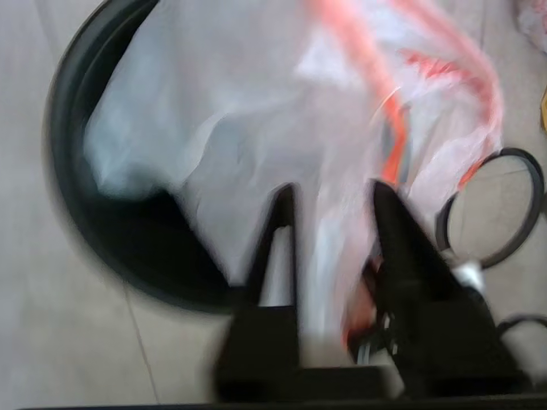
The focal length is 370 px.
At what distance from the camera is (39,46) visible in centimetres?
43.0

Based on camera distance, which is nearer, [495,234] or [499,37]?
[499,37]

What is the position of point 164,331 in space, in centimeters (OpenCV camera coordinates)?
(-17.3, 20.3, 60.3)

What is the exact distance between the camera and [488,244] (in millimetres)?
739

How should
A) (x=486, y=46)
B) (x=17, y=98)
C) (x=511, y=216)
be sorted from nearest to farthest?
(x=17, y=98) < (x=486, y=46) < (x=511, y=216)

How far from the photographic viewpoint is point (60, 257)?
0.522 meters

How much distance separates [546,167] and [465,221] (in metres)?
0.213

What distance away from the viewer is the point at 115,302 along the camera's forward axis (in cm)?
56.5

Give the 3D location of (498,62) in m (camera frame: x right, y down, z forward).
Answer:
(0.375, -0.238, 0.588)

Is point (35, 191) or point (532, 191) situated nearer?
point (35, 191)

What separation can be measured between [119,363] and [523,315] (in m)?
0.907

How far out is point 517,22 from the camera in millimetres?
569

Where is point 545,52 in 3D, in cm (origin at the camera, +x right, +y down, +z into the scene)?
(46.1, -25.9, 59.1)

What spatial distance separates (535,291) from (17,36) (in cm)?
108.3

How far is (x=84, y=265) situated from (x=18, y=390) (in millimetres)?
227

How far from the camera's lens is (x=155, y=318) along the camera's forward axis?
0.591 m

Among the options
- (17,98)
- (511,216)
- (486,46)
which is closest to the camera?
(17,98)

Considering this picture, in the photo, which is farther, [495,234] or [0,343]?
[495,234]

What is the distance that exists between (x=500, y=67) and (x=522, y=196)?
283 millimetres

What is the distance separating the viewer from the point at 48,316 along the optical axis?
548 millimetres

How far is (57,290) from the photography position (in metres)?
0.537

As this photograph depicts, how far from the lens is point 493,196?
69.7 centimetres
